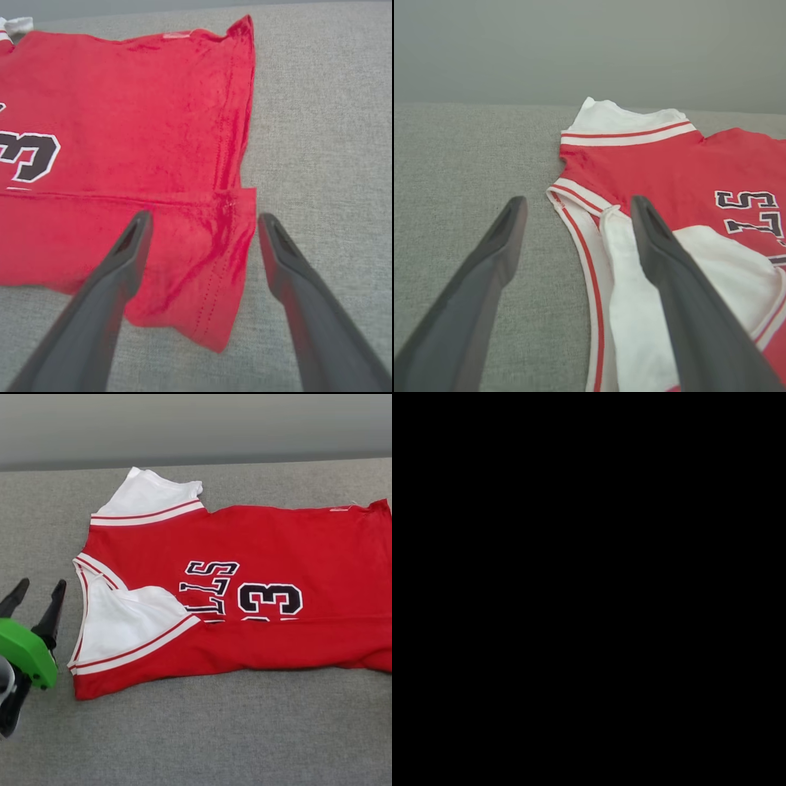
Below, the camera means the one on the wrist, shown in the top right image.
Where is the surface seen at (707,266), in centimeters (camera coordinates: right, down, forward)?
(8.1, 4.8, 19.3)

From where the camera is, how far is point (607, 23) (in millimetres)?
464

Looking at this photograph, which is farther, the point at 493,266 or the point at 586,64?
the point at 586,64

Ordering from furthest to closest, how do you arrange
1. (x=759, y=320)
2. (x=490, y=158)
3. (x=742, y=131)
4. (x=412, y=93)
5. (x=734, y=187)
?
1. (x=412, y=93)
2. (x=742, y=131)
3. (x=734, y=187)
4. (x=490, y=158)
5. (x=759, y=320)

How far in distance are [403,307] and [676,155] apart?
0.265 meters

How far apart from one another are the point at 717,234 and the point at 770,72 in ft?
1.905

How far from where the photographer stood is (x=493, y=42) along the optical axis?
0.452 m

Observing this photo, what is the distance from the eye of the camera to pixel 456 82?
0.496 m

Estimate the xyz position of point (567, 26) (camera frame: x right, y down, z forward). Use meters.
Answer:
(-0.039, -0.301, 0.454)

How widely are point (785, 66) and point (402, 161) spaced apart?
2.465ft

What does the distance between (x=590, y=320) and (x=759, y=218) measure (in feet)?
0.601

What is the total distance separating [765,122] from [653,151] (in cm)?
24.4

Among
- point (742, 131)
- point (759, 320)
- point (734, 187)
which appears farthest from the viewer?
point (742, 131)

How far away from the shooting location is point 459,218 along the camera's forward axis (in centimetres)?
19.7

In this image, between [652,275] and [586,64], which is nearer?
[652,275]

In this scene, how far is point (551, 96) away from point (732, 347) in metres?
0.567

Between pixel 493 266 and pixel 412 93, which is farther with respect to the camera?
pixel 412 93

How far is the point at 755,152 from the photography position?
0.310 metres

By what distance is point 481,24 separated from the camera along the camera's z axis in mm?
427

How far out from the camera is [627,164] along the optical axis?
259mm

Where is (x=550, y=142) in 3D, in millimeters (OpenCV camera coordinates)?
(-42, -57, 276)

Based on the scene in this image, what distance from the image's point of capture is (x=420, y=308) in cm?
15.5

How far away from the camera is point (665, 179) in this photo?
25.8cm
